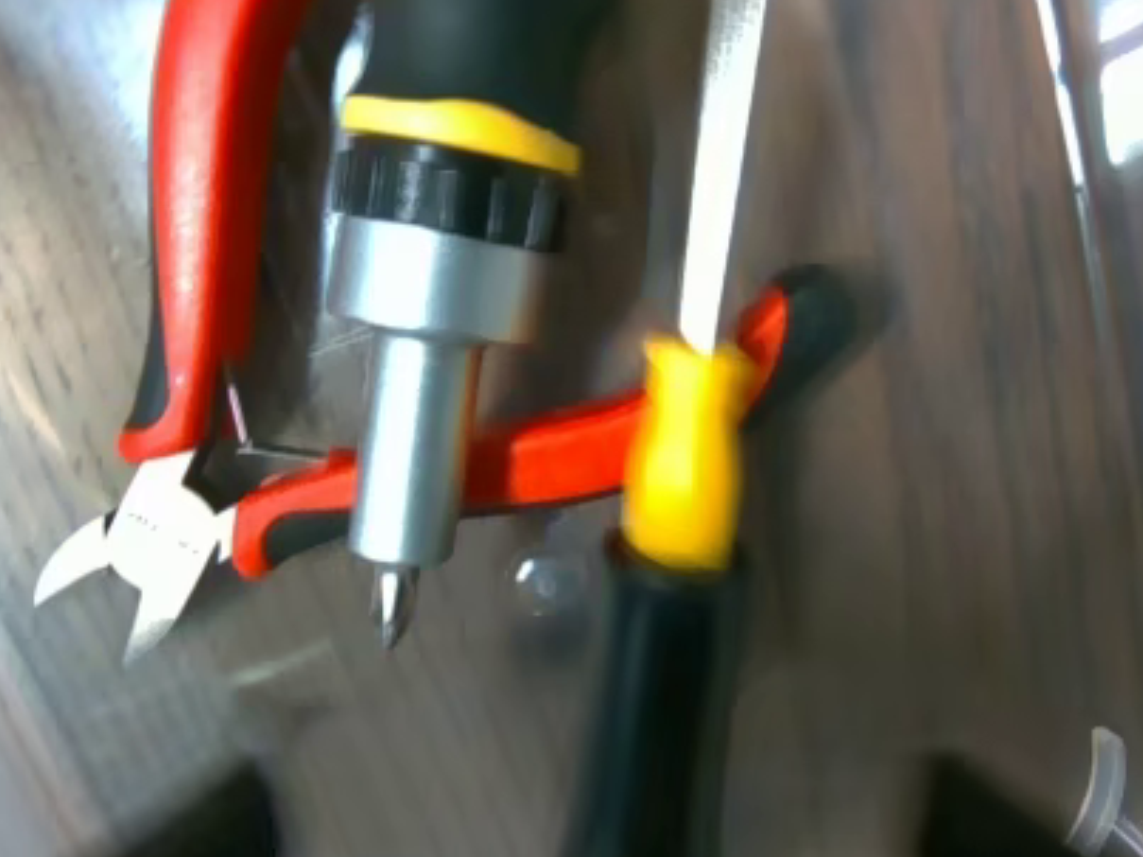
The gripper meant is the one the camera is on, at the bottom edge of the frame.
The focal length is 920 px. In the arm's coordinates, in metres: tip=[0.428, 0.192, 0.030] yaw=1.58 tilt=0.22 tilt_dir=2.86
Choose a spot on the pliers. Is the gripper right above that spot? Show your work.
Pliers: at (548, 463)
Spot straight below the gripper: (575, 662)
Gap right in the picture ≈ -0.004 m
Gap up in the picture ≈ 0.034 m
Picture right, in the arm's axes = (cos(yaw), sin(yaw)) = (cos(1.58), sin(1.58)) = (-0.009, 1.000)
Picture up, in the arm's axes = (-sin(yaw), cos(yaw)) = (-1.000, -0.009)
Move = gap right × picture right + gap up × picture up = -0.004 × (-0.009, 1.000) + 0.034 × (-1.000, -0.009) = (-0.034, -0.004) m
Goal = tip + move = (0.428, 0.192) + (-0.034, -0.004) = (0.394, 0.188) m
Distance to move = √((-0.034)² + (-0.004)²) = 0.034 m
Lined up (within 0.02 m)? 0.034 ≥ 0.02, so no
